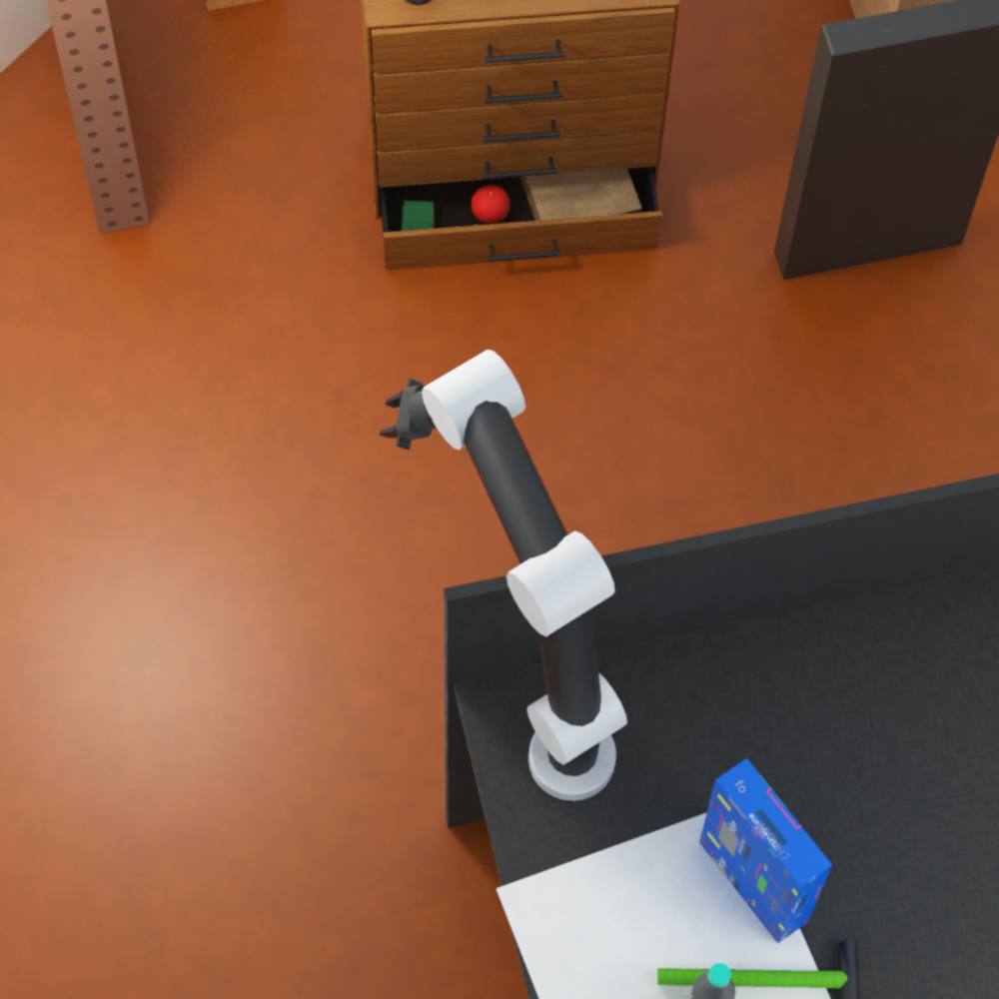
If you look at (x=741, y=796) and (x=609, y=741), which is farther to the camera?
(x=609, y=741)

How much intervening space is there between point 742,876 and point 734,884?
0.064 metres

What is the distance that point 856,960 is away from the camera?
391.5 cm

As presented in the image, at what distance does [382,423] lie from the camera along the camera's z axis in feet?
16.686

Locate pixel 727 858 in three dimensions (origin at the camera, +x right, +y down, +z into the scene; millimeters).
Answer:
(333, 523, 3924)

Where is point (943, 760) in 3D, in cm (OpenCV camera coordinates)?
(67.2, 39.5, 407.3)

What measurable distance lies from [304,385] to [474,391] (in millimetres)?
1457

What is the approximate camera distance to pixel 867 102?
470.9 centimetres

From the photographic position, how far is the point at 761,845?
147.29 inches

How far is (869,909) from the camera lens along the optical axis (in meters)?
3.971

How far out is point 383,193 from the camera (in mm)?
5183

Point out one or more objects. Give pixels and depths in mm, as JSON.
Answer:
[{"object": "hammer", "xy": [782, 977], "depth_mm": 3898}, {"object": "bottle", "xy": [714, 984], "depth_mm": 3691}]

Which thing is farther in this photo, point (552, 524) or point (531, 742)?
point (531, 742)

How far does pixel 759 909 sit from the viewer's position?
3928 millimetres

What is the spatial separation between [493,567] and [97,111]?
3.608 feet

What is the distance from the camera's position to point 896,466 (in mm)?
5064

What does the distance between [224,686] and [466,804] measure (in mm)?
518

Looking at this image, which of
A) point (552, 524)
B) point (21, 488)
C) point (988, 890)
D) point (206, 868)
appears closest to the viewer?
point (552, 524)
